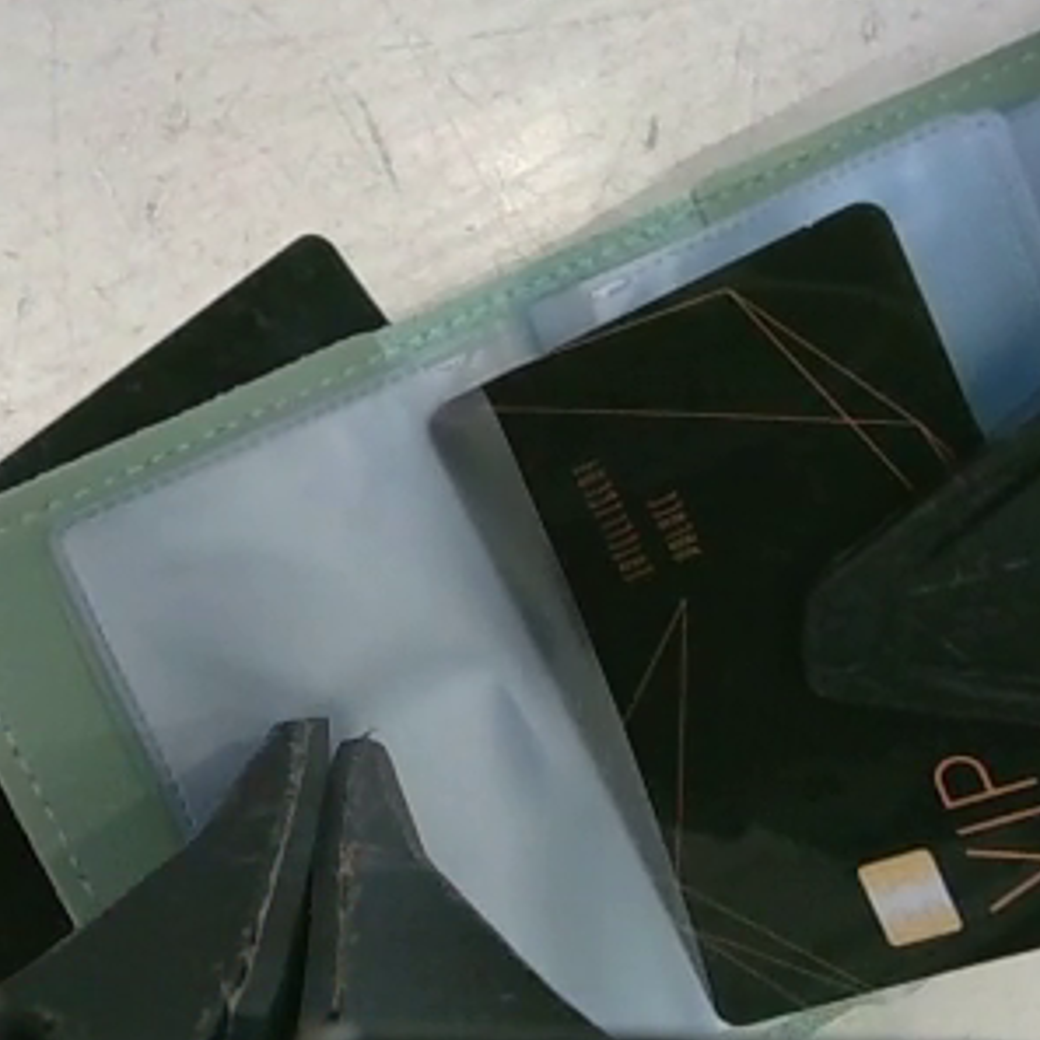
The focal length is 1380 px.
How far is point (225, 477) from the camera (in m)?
0.151
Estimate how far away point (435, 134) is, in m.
0.162
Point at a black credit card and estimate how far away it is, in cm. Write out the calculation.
Pixel: (737, 432)
Endpoints: (669, 298), (954, 968)
Span in the image = sqrt((954 - 669)**2 + (968 - 298)**2) = 728 px
Real span ~ 8.2 cm
Distance = focal length * real span / span in the image = 1380 * 8.2 / 728 = 15.5 cm
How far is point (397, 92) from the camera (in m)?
0.160
